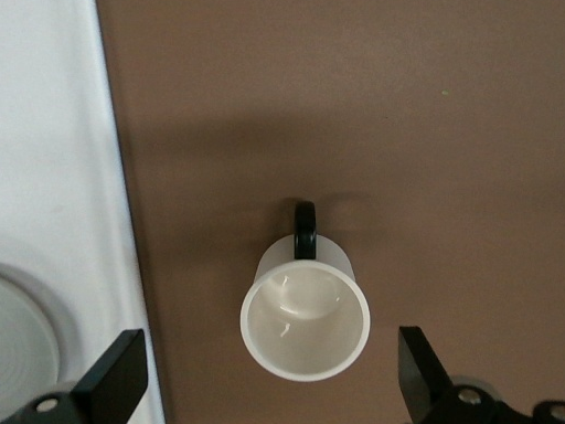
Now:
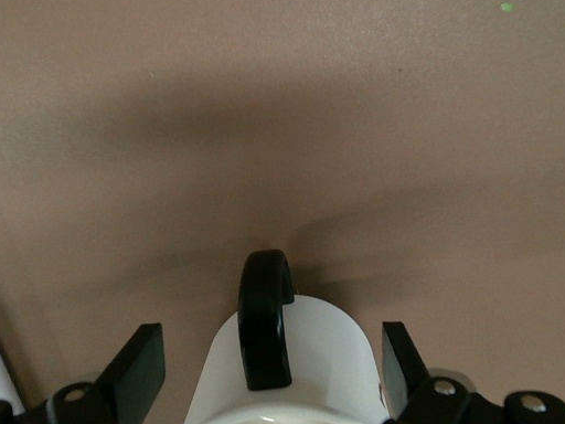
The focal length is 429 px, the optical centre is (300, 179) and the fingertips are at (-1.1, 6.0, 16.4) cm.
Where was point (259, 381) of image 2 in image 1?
[301, 255]
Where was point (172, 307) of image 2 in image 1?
[241, 234]
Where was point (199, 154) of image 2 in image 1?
[270, 150]
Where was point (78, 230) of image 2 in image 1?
[196, 186]
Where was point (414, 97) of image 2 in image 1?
[393, 132]
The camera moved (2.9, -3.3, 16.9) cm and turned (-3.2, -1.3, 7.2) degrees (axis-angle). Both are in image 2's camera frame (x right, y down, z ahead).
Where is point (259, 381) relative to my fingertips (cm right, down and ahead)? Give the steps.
In image 1: (301, 255)
Lens distortion: small
Corrected for the turn = (301, 255) rotated by (3.2, 1.3, -7.2) degrees = (319, 229)
Disparity in y = 229 - 381 = -152 px
Pixels from centre = 229 - 179 = 50 px
Depth = (focal length * move down - pixels from centre * move ahead) / disparity = (429 * (-3.3) - 50 * 16.9) / (-152) = (-1415.7 - 845) / (-152) = -2260.7 / (-152) = 14.9 cm
Right of the camera = (x - centre x) * depth / focal length = (259 - 300) * 14.9 / 429 = -1.4 cm
Down from the camera = (y - centre y) * depth / focal length = (381 - 179) * 14.9 / 429 = 7.0 cm
Offset = (right, down, depth) - fingertips = (-1.4, 7.0, 14.9) - (-1.1, 6.0, 16.4) = (-0.3, 1.0, -1.5) cm
Between the fingers? yes
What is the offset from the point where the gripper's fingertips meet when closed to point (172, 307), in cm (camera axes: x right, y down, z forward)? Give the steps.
In image 1: (241, 234)
Lens distortion: small
Corrected for the turn = (241, 234) rotated by (3.2, 1.3, -7.2) degrees = (257, 216)
Disparity in y = 216 - 307 = -91 px
Pixels from centre = 216 - 179 = 37 px
Depth = (focal length * move down - pixels from centre * move ahead) / disparity = (429 * (-3.3) - 37 * 16.9) / (-91) = (-1415.7 - 625.3) / (-91) = -2041 / (-91) = 22.4 cm
Right of the camera = (x - centre x) * depth / focal length = (172 - 300) * 22.4 / 429 = -6.7 cm
Down from the camera = (y - centre y) * depth / focal length = (307 - 179) * 22.4 / 429 = 6.7 cm
Offset = (right, down, depth) - fingertips = (-6.7, 6.7, 22.4) - (-1.1, 6.0, 16.4) = (-5.6, 0.7, 6.0) cm
Between the fingers? no
